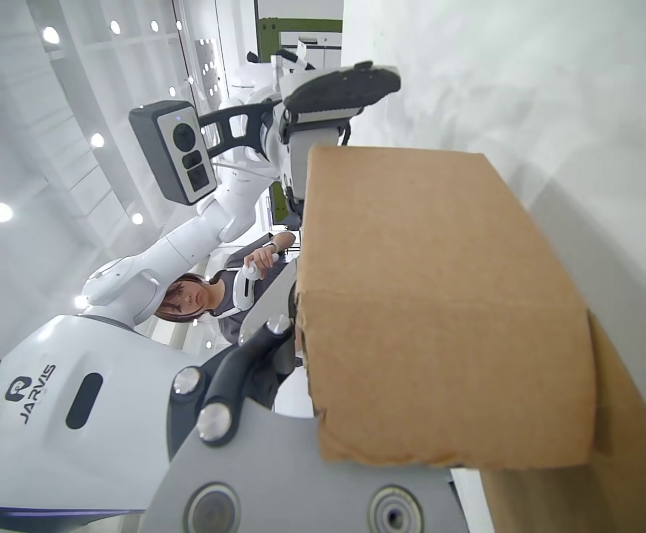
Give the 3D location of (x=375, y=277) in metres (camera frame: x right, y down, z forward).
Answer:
(0.016, 0.005, 0.063)

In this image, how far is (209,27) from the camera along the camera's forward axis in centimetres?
534.8

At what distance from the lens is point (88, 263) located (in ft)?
13.03

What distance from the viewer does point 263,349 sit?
2.94 inches

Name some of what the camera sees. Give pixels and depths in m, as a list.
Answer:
- carton (433, 302): 0.058 m

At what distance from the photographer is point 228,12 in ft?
16.28

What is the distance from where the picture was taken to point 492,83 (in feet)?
0.39

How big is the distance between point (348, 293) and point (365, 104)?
0.11 meters

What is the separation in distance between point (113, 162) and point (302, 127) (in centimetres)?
590.3

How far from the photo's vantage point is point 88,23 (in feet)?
11.40

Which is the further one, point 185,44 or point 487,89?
point 185,44

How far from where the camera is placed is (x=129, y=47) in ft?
14.10

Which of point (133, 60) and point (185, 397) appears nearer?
point (185, 397)

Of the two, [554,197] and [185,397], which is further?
[554,197]

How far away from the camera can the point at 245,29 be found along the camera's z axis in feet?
16.77

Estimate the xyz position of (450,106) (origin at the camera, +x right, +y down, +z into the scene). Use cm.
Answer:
(9.3, -10.3, 15.6)

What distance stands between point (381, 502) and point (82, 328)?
18.85 inches

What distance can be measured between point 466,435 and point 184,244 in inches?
21.58
